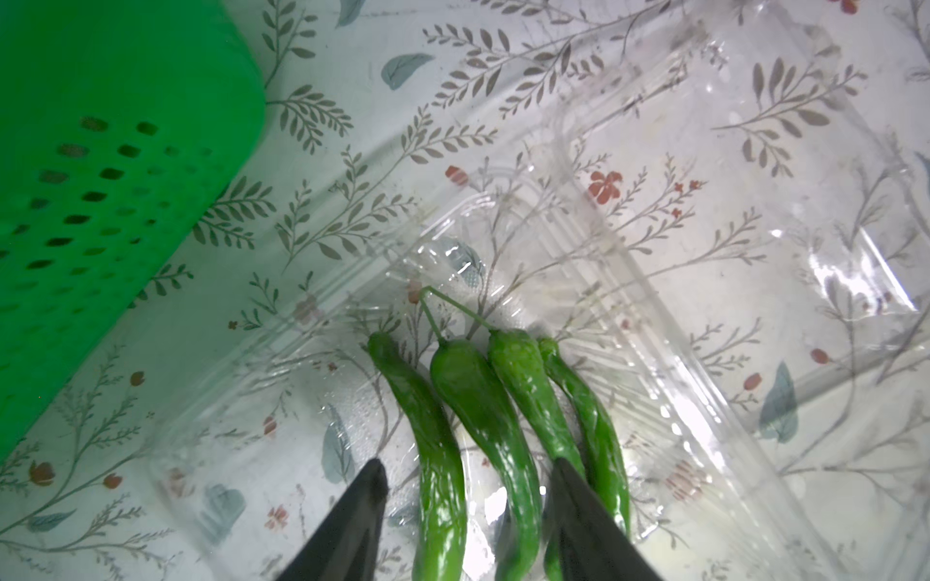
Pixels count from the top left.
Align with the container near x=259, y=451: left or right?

Left

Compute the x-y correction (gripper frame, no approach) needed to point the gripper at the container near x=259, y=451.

Left by 9.0 centimetres / down by 3.6 centimetres

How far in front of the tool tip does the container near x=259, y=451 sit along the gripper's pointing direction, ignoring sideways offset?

About 3.5 centimetres

